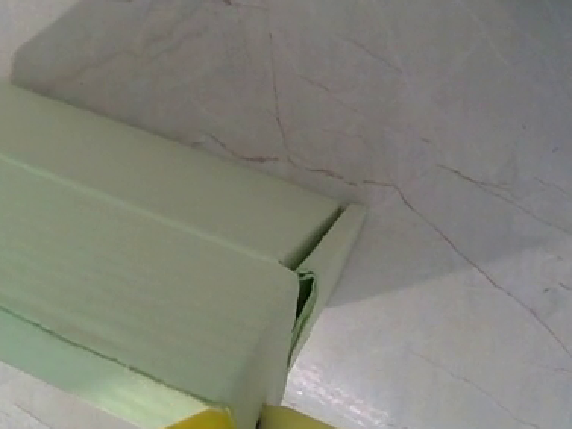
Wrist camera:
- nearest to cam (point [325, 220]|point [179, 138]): Point [325, 220].
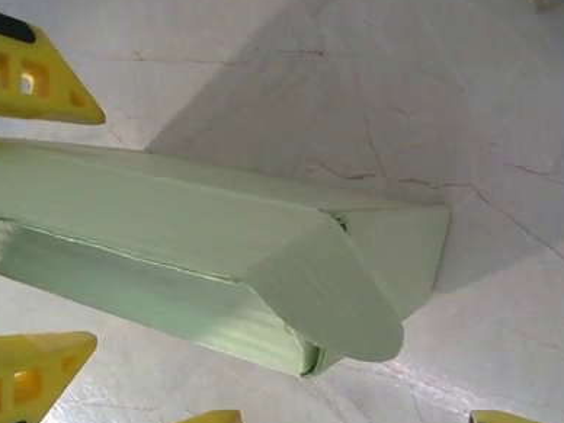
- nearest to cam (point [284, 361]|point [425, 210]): Point [284, 361].
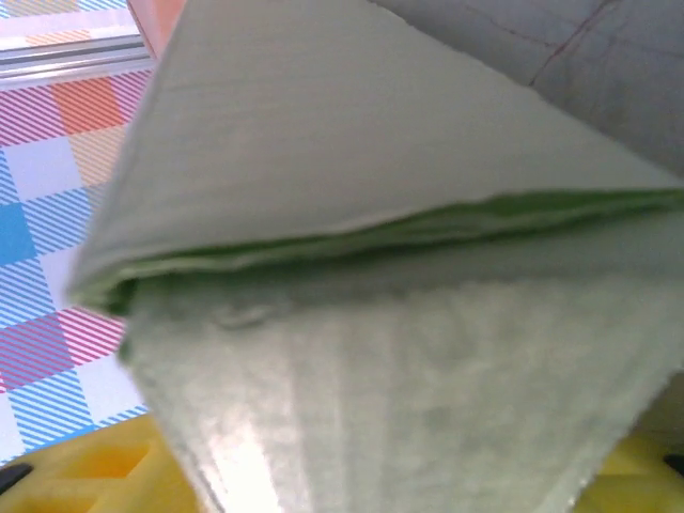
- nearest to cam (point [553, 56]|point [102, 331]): Point [553, 56].
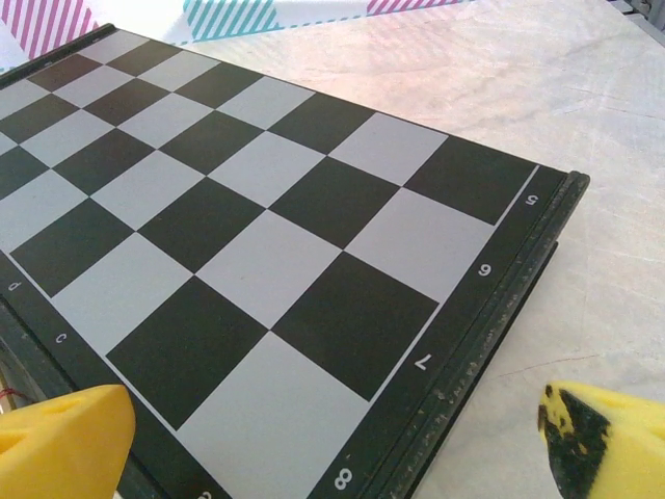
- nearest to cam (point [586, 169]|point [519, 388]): Point [519, 388].
